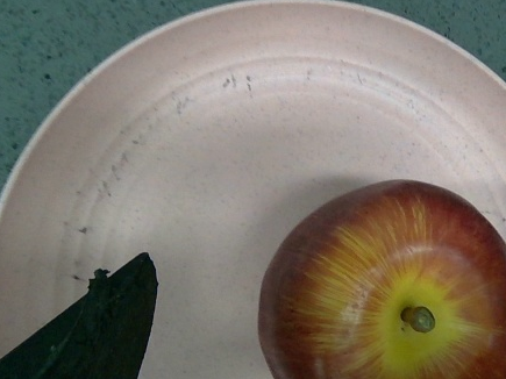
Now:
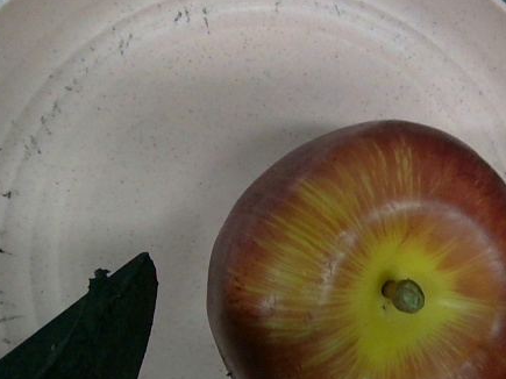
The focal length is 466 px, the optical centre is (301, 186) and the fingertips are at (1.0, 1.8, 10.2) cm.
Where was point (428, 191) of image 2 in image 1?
[438, 238]
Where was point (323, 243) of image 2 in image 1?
[358, 277]
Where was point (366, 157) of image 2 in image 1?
[391, 211]
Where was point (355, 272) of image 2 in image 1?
[382, 300]
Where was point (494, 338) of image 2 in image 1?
[489, 354]
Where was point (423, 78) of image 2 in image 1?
[432, 137]
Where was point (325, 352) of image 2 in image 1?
[359, 361]
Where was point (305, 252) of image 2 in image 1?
[344, 284]
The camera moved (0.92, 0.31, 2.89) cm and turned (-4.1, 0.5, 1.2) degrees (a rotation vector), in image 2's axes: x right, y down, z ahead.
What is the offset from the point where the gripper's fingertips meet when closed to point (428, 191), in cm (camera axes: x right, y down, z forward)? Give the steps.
In image 1: (438, 238)
Lens distortion: small
Without the rotation = (438, 238) rotated by (4.1, -0.5, -1.2) degrees = (434, 202)
Parallax in y = 202 - 191 = 11 px
Pixels from centre = 202 - 186 = 16 px
Depth = (focal length * move down - pixels from centre * move ahead) / parallax = (466 * 0.31 - 16 * 2.89) / 11 = (144.46 - 46.24) / 11 = 98.22 / 11 = 8.9 cm
Right of the camera = (x - centre x) * depth / focal length = (428 - 301) * 8.9 / 466 = 2.4 cm
Down from the camera = (y - centre y) * depth / focal length = (191 - 186) * 8.9 / 466 = 0.1 cm
Offset = (right, down, depth) - fingertips = (2.4, 0.1, 8.9) - (1.0, 1.8, 10.2) = (1.4, -1.7, -1.3) cm
Would the fingertips close on that exact spot? no
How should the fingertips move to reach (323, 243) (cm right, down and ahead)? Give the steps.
In image 1: (358, 277)
Lens distortion: small
Without the rotation = (358, 277) rotated by (4.1, -0.5, -1.2) degrees = (355, 242)
Parallax in x = 355 - 323 = 32 px
Pixels from centre = 355 - 301 = 54 px
Depth = (focal length * move right - pixels from centre * move ahead) / parallax = (466 * 0.92 - 54 * 2.89) / 32 = (428.72 - 156.06) / 32 = 272.66 / 32 = 8.5 cm
Right of the camera = (x - centre x) * depth / focal length = (323 - 301) * 8.5 / 466 = 0.4 cm
Down from the camera = (y - centre y) * depth / focal length = (243 - 186) * 8.5 / 466 = 1.0 cm
Offset = (right, down, depth) - fingertips = (0.4, 1.0, 8.5) - (1.0, 1.8, 10.2) = (-0.6, -0.8, -1.7) cm
Would the fingertips close on that exact spot? maybe
